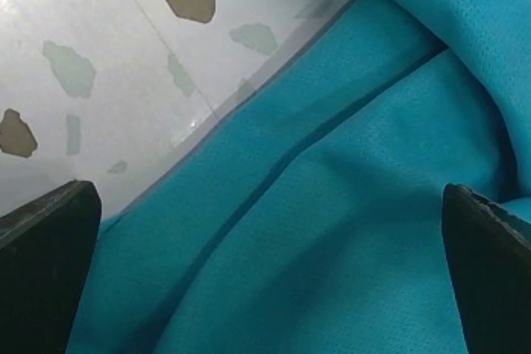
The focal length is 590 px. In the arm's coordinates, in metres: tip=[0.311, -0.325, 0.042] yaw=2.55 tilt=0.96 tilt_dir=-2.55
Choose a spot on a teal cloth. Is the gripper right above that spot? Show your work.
Teal cloth: at (269, 310)
Where the gripper would land: (232, 186)
Error right in the image ≈ 0.004 m
Error up in the image ≈ -0.031 m
Image right, in the arm's axes = (cos(yaw), sin(yaw)) = (cos(2.55), sin(2.55)) = (-0.830, 0.558)
Image up, in the arm's axes = (-sin(yaw), cos(yaw)) = (-0.558, -0.830)
Move = error right * image right + error up * image up = 0.004 * (-0.830, 0.558) + (-0.031) * (-0.558, -0.830) = (0.014, 0.028) m
New position = tip + move = (0.311, -0.325) + (0.014, 0.028) = (0.325, -0.297) m
Length of the move = sqrt(0.014^2 + 0.028^2) = 0.031 m
Lined up (within 0.02 m)? 0.031 >= 0.02, so no
